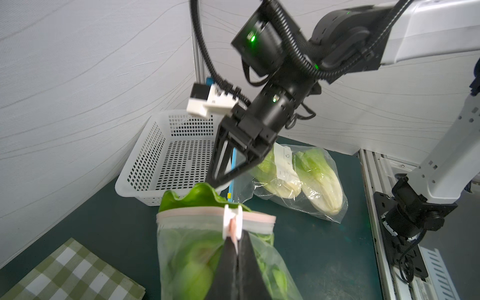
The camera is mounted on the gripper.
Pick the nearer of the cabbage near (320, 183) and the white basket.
cabbage

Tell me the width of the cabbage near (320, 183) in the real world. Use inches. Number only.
3.9

